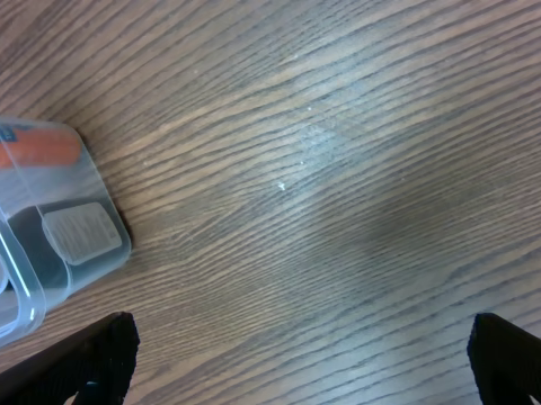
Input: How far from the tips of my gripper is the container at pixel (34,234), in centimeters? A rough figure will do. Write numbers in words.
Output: seventeen centimetres
